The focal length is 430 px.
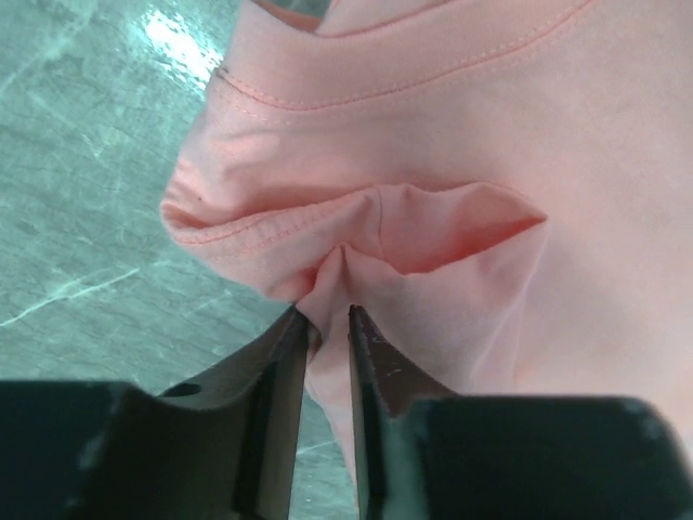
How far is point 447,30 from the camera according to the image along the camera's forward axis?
0.365 feet

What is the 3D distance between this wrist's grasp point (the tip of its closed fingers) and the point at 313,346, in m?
0.016

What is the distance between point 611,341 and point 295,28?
0.167 meters

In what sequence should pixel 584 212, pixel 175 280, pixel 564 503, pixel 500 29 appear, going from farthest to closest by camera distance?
pixel 175 280, pixel 584 212, pixel 500 29, pixel 564 503

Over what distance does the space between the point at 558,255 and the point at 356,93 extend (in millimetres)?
91

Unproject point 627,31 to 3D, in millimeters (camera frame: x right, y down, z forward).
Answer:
(76, -62, 113)

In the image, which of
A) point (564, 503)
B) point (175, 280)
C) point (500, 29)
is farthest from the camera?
point (175, 280)

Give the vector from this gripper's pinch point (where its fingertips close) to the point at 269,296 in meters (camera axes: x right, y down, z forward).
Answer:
(-0.022, -0.005, 0.006)

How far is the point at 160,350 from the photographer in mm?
186

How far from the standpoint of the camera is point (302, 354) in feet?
0.467

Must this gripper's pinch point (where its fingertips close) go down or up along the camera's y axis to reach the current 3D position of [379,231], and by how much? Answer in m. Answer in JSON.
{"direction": "up", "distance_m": 0.028}

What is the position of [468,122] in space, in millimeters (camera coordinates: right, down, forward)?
(37, -42, 126)

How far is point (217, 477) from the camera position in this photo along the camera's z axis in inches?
2.39

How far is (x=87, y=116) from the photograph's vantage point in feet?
0.428

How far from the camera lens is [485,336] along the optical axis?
149mm

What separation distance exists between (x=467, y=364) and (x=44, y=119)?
16.3cm

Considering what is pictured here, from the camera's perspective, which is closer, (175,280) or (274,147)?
(274,147)

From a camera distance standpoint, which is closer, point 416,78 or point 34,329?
point 416,78

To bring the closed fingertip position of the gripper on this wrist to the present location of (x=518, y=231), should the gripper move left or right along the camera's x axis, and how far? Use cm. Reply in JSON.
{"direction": "right", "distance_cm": 6.4}

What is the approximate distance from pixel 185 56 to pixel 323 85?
0.041 meters

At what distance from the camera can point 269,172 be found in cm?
13.2

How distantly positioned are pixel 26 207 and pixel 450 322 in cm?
15.5

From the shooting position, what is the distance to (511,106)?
12.4cm

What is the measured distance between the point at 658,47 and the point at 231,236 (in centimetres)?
13.4

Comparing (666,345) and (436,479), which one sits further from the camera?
(666,345)

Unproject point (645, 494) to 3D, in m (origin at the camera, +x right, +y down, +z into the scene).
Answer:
(0.021, 0.016, 0.029)

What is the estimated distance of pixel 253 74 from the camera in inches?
4.54
